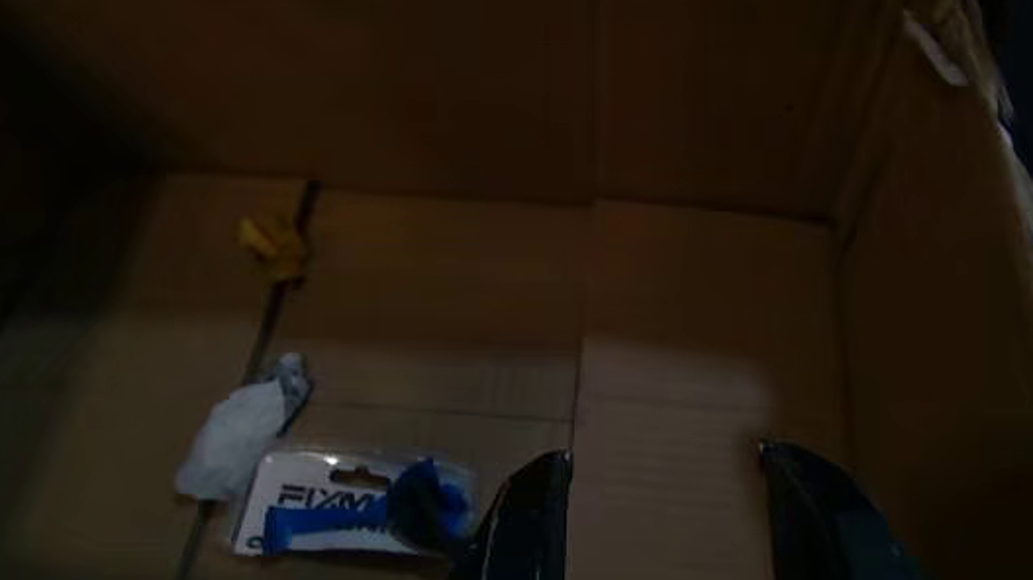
[request] Is the crumpled white scrap near (238, 432) under 67 mm across? (Y/N)
[reply] Y.
[request] To get the small yellow scrap near (275, 243) onto the crumpled white scrap near (238, 432), is the required image direction down or up?
[reply] down
[request] From the small yellow scrap near (275, 243), which vertical direction in the image leads to the blue packet? Say up or down.
[reply] down
